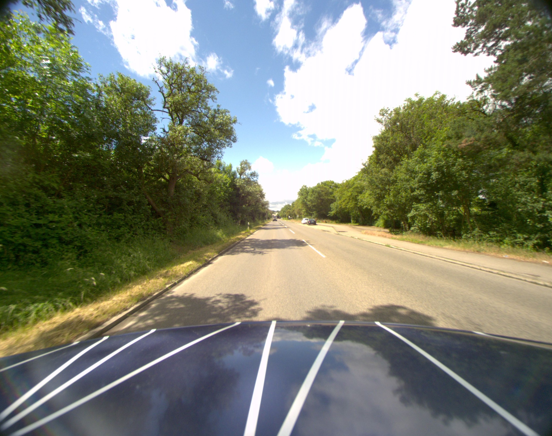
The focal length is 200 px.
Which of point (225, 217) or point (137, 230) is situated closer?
point (137, 230)

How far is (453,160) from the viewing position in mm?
9734

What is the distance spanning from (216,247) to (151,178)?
206 inches

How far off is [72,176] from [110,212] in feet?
8.14

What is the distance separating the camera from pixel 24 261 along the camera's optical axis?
16.2 feet

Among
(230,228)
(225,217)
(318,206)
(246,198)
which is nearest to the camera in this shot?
(230,228)

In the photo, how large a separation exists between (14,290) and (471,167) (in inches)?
672

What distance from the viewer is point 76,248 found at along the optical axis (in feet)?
19.4

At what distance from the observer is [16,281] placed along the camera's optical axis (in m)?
4.69

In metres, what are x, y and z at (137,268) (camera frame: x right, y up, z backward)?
(-4.58, -1.67, -6.59)

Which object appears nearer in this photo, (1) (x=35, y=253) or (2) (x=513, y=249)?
(1) (x=35, y=253)

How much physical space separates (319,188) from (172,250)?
52507mm

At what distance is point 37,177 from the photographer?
7073 mm

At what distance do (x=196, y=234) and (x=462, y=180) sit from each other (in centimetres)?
1524

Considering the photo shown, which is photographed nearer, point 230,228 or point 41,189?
point 41,189

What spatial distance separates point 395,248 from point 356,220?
42318 mm

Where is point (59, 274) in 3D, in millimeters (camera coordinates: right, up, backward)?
(-5228, -1358, -4793)

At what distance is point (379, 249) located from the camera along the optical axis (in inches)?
416

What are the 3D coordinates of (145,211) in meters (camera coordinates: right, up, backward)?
(-6.24, 0.30, -9.55)

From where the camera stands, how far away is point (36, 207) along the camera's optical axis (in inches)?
226

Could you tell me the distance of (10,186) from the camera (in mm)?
5325

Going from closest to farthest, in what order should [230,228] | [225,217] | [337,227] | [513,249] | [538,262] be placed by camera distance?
[538,262] → [513,249] → [230,228] → [225,217] → [337,227]

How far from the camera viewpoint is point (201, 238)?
12303mm
